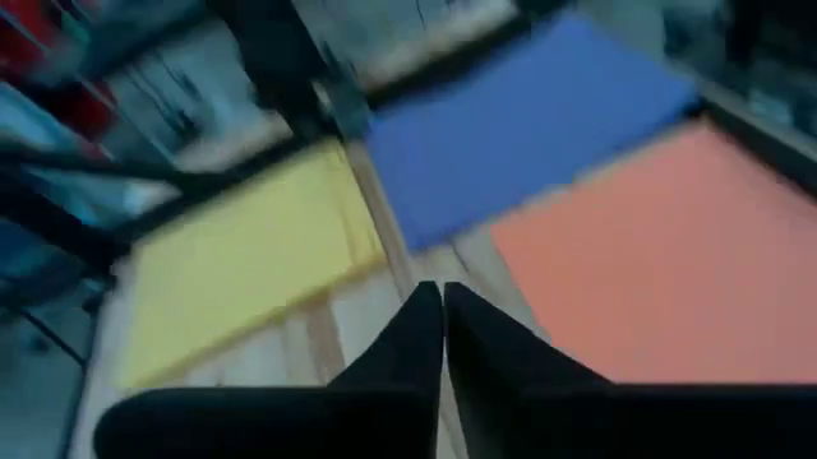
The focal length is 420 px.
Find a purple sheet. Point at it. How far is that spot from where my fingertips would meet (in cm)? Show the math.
Where the fingertips would meet: at (450, 302), depth ~ 10.9 cm
Purple sheet: at (494, 139), depth ~ 48.9 cm
Forward = object depth - fingertip depth = 48.9 - 10.9 = 38.0 cm
Right of the fingertips ~ 8.9 cm
Down from the fingertips ~ -12.7 cm
Distance = sqrt(forward**2 + right**2 + down**2) = sqrt(38.0**2 + 8.9**2 + (-12.7)**2) = 41.0 cm
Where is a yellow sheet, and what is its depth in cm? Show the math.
Position in the image: (278, 240)
Edge pixels: (134, 319), (360, 195)
Size in pixels = sqrt((360 - 134)**2 + (319 - 195)**2) = 258 px
Real size ~ 32.1 cm
Distance = focal length * real size / size in pixels = 420 * 32.1 / 258 = 52.3 cm
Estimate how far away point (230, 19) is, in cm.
45.4
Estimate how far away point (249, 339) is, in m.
0.439
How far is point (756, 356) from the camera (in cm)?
28.0
